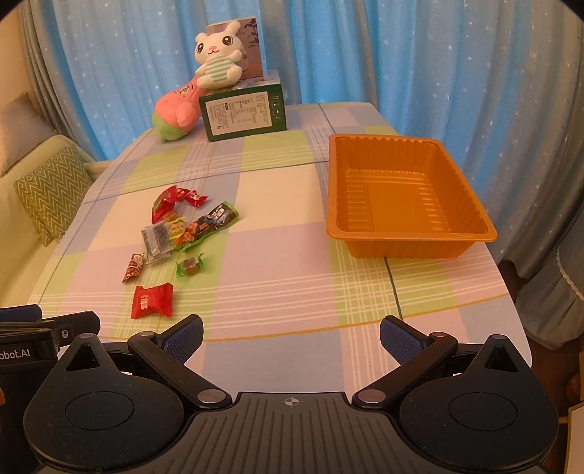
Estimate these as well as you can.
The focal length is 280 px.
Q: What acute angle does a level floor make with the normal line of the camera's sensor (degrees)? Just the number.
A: 45
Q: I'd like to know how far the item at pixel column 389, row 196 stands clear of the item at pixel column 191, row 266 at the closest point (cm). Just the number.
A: 16.8
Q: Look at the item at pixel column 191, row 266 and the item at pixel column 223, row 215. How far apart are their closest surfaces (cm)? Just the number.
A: 2.3
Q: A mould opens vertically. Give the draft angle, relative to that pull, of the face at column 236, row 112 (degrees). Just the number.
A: 3
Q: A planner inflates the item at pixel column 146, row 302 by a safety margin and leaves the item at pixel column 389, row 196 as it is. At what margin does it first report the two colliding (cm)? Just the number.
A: 20.2
